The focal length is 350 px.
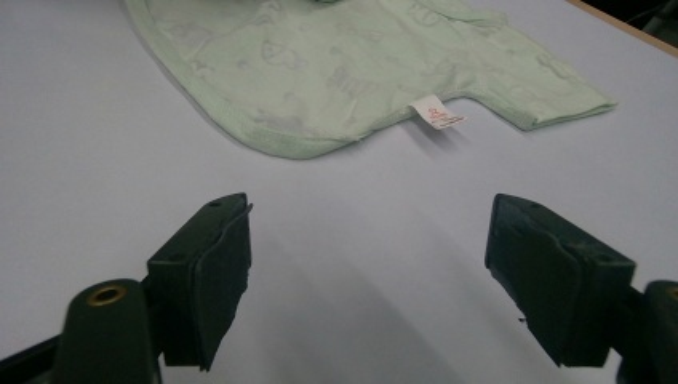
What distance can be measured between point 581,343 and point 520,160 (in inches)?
5.33

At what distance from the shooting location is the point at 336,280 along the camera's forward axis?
0.13 meters

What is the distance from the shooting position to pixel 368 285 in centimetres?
12.7

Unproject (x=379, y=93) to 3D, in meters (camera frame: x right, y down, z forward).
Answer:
(0.023, -0.054, 0.192)

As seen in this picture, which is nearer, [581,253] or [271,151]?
[581,253]

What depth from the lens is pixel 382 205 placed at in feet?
0.49

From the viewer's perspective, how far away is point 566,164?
0.624 feet

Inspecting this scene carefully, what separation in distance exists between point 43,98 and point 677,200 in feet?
1.05

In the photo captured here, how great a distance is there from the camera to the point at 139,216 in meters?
0.13

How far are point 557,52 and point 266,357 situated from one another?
0.30 meters

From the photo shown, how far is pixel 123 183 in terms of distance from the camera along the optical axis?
13.8 centimetres

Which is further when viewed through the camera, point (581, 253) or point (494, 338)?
point (494, 338)

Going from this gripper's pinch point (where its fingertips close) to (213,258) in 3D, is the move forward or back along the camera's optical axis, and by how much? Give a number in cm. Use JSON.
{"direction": "back", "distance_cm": 4.2}

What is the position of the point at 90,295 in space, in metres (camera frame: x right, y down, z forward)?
(-0.044, 0.018, 0.061)

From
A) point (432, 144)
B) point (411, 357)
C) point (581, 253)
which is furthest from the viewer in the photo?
point (432, 144)

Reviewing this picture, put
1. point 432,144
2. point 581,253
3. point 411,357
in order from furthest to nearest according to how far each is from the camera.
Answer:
point 432,144
point 411,357
point 581,253

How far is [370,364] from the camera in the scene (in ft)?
0.36

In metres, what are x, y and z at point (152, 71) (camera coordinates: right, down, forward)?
(-0.097, -0.063, 0.181)

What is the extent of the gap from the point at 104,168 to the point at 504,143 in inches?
7.68

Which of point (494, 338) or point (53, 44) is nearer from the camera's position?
point (494, 338)

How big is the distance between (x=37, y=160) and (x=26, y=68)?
6.5cm

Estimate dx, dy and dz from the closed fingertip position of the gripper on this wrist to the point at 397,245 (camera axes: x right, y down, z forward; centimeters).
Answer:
(1.5, 1.5, 2.7)

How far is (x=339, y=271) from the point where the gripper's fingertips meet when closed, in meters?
0.03

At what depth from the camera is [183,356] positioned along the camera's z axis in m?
0.07

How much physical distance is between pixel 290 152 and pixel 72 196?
0.281ft

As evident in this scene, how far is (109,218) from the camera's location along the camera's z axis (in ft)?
0.42

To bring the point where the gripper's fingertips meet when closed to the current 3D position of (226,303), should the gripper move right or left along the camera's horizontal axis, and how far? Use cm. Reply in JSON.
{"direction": "left", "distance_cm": 3.4}
